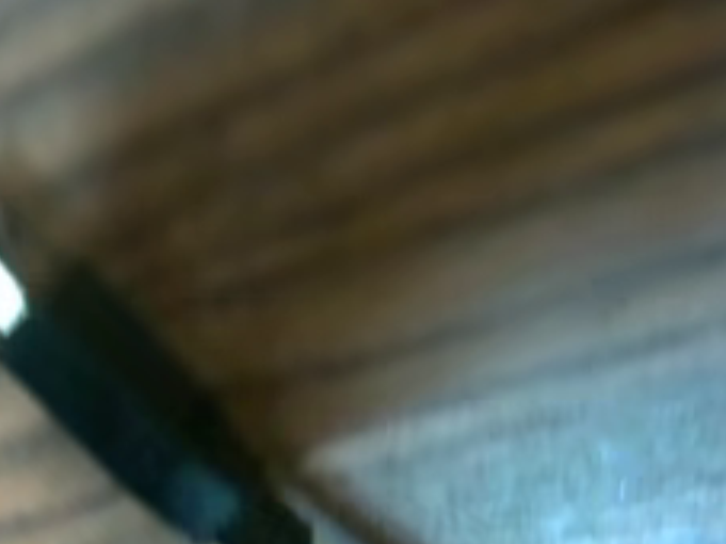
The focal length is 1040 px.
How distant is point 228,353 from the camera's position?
103mm

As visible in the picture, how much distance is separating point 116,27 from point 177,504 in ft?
0.153

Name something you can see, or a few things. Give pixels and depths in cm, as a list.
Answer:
- black plug (116, 411): 10.0 cm

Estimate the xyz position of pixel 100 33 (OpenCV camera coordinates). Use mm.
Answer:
(-24, -22, 93)

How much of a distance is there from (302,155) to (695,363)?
0.131ft

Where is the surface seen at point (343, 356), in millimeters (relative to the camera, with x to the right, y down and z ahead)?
(-2, 8, 102)

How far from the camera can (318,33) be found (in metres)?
0.091

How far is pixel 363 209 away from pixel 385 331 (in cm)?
1.2

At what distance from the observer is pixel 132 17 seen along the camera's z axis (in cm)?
9.2

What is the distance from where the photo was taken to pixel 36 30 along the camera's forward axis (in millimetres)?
93

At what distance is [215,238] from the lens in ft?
0.324

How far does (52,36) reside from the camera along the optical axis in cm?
9.3

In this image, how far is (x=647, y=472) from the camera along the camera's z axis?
4.08 inches

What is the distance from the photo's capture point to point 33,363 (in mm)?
101
